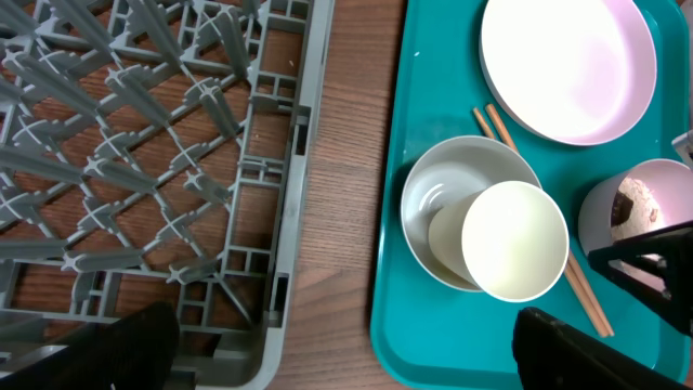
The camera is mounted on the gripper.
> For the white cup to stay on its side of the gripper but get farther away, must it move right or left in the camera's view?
right
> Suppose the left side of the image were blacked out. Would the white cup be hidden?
no
